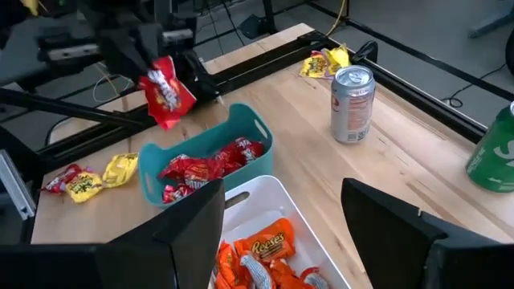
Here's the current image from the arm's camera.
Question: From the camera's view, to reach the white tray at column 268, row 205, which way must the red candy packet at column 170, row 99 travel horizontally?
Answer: right

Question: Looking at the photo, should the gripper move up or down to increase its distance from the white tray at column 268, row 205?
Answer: up

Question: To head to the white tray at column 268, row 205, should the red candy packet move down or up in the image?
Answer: down

